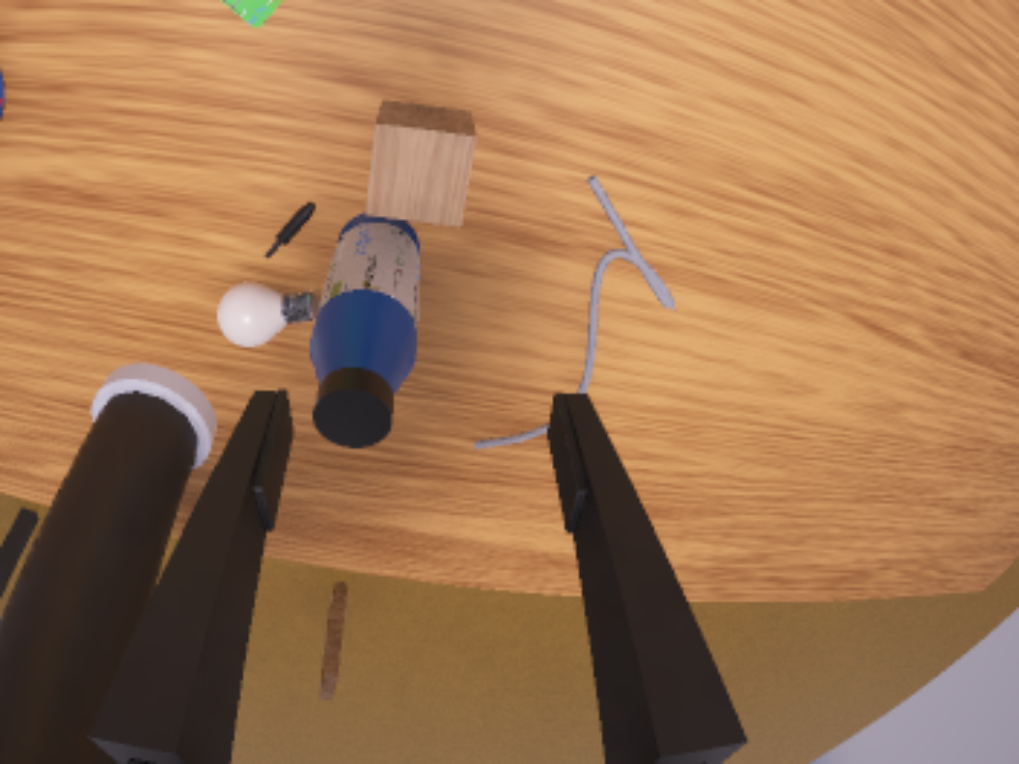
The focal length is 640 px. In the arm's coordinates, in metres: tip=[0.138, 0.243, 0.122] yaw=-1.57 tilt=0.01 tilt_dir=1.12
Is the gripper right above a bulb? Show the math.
Bulb: pixel (261, 313)
Spot straight below the gripper: (426, 177)
Offset right in the image ~ -0.089 m
Offset up in the image ~ -0.082 m
Image right, in the arm's axes = (cos(yaw), sin(yaw)) = (cos(-1.57), sin(-1.57)) = (0.001, -1.000)
Image up, in the arm's axes = (-sin(yaw), cos(yaw)) = (1.000, 0.001)
Move = offset right * image right + offset up * image up = -0.089 * (0.001, -1.000) + (-0.082) * (1.000, 0.001) = (-0.082, 0.089) m
Target = tip + move = (0.138, 0.243) + (-0.082, 0.089) = (0.056, 0.332) m
Length of the move = sqrt((-0.082)**2 + 0.089**2) = 0.121 m
Lined up (within 0.02 m)? 0.121 >= 0.02, so no
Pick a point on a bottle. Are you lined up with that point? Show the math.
Bottle: pixel (366, 331)
Spot straight below the gripper: (426, 177)
Offset right in the image ~ -0.023 m
Offset up in the image ~ -0.040 m
Image right, in the arm's axes = (cos(yaw), sin(yaw)) = (cos(-1.57), sin(-1.57)) = (0.001, -1.000)
Image up, in the arm's axes = (-sin(yaw), cos(yaw)) = (1.000, 0.001)
Move = offset right * image right + offset up * image up = -0.023 * (0.001, -1.000) + (-0.040) * (1.000, 0.001) = (-0.040, 0.023) m
Target = tip + move = (0.138, 0.243) + (-0.040, 0.023) = (0.098, 0.266) m
Length of the move = sqrt((-0.040)**2 + 0.023**2) = 0.046 m
Lined up (within 0.02 m)? 0.046 >= 0.02, so no
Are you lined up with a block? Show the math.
Block: pixel (421, 163)
Spot straight below the gripper: (426, 177)
Offset right in the image ~ -0.002 m
Offset up in the image ~ 0.007 m
Image right, in the arm's axes = (cos(yaw), sin(yaw)) = (cos(-1.57), sin(-1.57)) = (0.001, -1.000)
Image up, in the arm's axes = (-sin(yaw), cos(yaw)) = (1.000, 0.001)
Move = offset right * image right + offset up * image up = -0.002 * (0.001, -1.000) + 0.007 * (1.000, 0.001) = (0.007, 0.002) m
Target = tip + move = (0.138, 0.243) + (0.007, 0.002) = (0.145, 0.245) m
Length of the move = sqrt(0.007**2 + 0.002**2) = 0.007 m
Lined up (within 0.02 m)? 0.007 < 0.02, so yes
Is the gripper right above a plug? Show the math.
Plug: pixel (293, 227)
Spot straight below the gripper: (426, 177)
Offset right in the image ~ -0.071 m
Offset up in the image ~ -0.042 m
Image right, in the arm's axes = (cos(yaw), sin(yaw)) = (cos(-1.57), sin(-1.57)) = (0.001, -1.000)
Image up, in the arm's axes = (-sin(yaw), cos(yaw)) = (1.000, 0.001)
Move = offset right * image right + offset up * image up = -0.071 * (0.001, -1.000) + (-0.042) * (1.000, 0.001) = (-0.042, 0.071) m
Target = tip + move = (0.138, 0.243) + (-0.042, 0.071) = (0.096, 0.314) m
Length of the move = sqrt((-0.042)**2 + 0.071**2) = 0.082 m
Lined up (within 0.02 m)? 0.082 >= 0.02, so no
